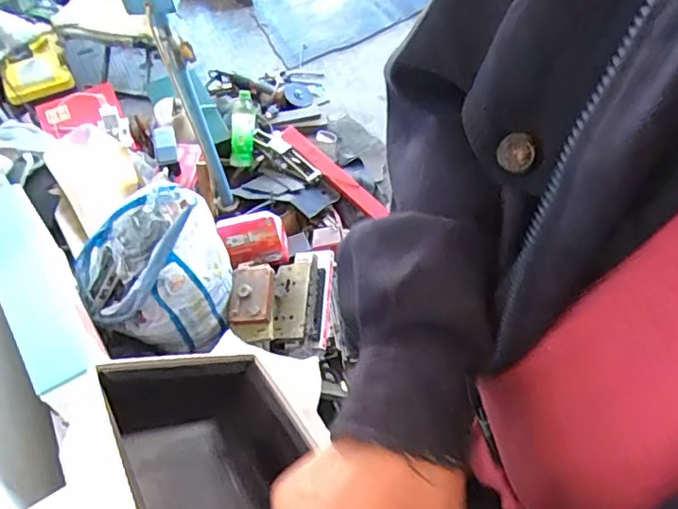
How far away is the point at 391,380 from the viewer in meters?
0.287

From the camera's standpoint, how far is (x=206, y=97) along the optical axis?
1584mm

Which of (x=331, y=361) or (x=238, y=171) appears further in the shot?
(x=238, y=171)

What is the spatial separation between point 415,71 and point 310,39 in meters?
1.566

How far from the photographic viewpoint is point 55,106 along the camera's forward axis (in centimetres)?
144.2

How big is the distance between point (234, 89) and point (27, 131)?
591 mm

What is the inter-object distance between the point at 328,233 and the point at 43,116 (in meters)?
0.769

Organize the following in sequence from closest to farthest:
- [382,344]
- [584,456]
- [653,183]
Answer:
[653,183] → [584,456] → [382,344]

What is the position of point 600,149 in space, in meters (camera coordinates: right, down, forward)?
(0.092, -0.037, 0.194)

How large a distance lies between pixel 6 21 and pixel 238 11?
2.055 ft

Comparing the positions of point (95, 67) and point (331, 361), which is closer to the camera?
point (331, 361)

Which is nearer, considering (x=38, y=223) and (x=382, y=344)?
(x=382, y=344)

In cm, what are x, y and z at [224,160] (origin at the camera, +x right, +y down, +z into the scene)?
(-30.6, -25.3, 153.8)

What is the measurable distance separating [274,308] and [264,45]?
2.896 ft

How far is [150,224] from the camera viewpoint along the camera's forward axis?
1.063 meters

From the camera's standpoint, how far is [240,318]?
1.205 m

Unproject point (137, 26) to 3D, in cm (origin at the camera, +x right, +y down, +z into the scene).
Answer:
(-49.6, -56.3, 142.2)

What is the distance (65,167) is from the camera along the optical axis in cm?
127.7

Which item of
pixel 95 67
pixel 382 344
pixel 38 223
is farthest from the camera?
pixel 95 67

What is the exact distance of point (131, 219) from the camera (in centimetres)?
106.8

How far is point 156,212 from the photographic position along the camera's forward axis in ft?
3.546

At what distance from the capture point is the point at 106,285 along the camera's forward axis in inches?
43.05

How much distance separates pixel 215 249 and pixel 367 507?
36.92 inches
